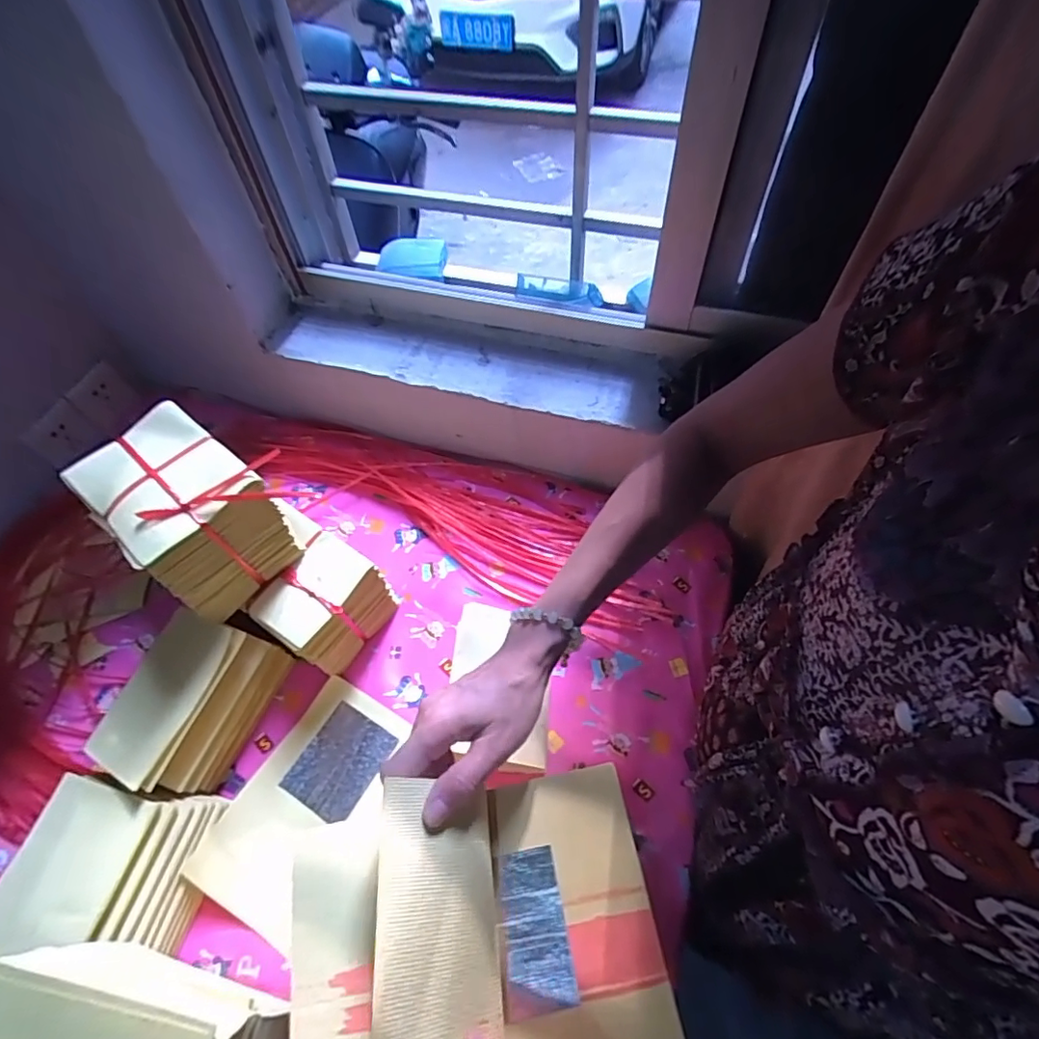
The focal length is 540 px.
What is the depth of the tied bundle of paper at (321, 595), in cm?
63.6
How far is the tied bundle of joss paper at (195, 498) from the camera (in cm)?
54.8
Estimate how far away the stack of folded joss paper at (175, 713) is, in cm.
56.9
